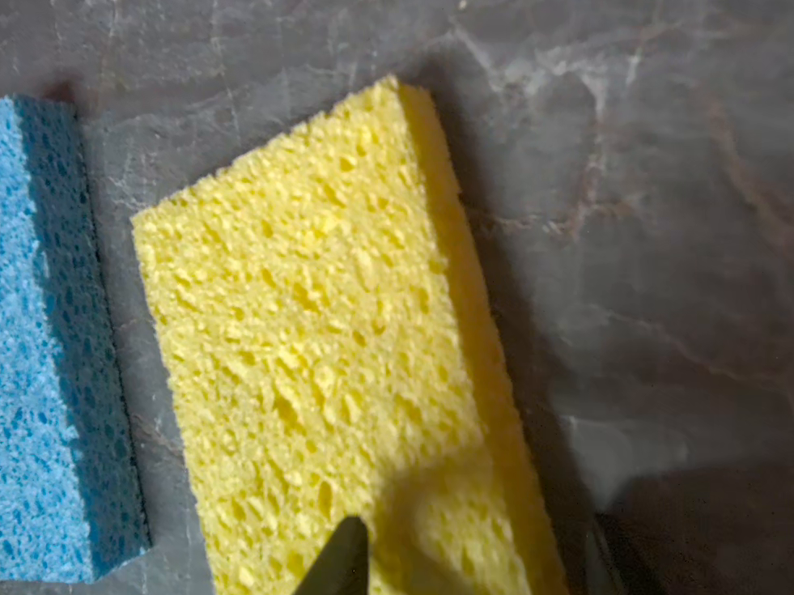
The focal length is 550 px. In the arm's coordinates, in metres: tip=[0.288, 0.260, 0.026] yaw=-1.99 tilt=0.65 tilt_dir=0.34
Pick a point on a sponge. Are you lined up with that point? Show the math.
Sponge: pixel (36, 490)
Spot straight below the gripper: (460, 550)
Error right in the picture: about -0.125 m
Error up in the picture: about -0.013 m, after correcting for the viewing angle (in raw pixels, the point is above the landing spot)
Picture right, in the arm's axes = (cos(yaw), sin(yaw)) = (cos(-1.99), sin(-1.99)) = (-0.407, -0.913)
Picture up, in the arm's axes = (-sin(yaw), cos(yaw)) = (0.913, -0.407)
Move = error right * picture right + error up * picture up = -0.125 * (-0.407, -0.913) + (-0.013) * (0.913, -0.407) = (0.039, 0.119) m
Target = tip + move = (0.288, 0.260) + (0.039, 0.119) = (0.327, 0.379) m
Length of the move = sqrt(0.039^2 + 0.119^2) = 0.125 m
Lined up (within 0.02 m)? 0.125 >= 0.02, so no
